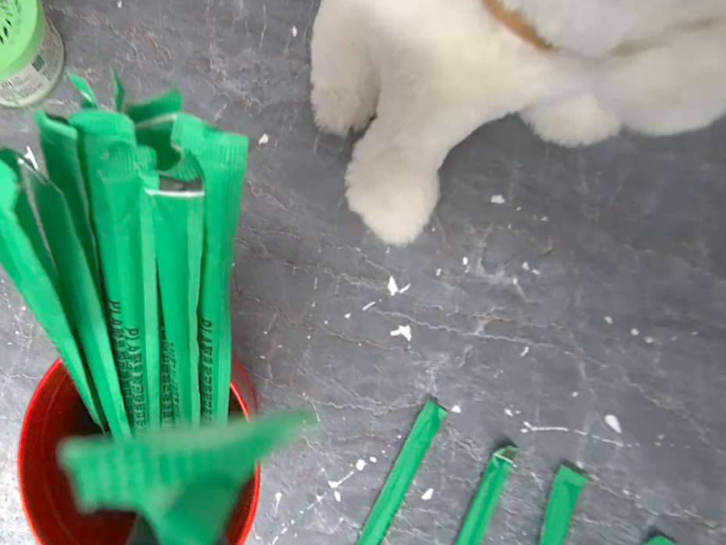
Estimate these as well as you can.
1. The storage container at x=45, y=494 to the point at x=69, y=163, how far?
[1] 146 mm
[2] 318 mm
1
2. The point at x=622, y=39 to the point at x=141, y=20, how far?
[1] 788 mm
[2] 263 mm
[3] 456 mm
2
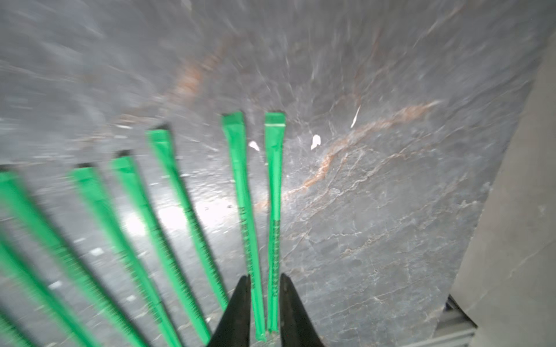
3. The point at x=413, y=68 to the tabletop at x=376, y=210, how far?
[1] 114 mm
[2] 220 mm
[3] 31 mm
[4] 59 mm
1
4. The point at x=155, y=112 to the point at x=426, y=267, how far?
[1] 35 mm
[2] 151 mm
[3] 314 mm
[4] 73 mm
3
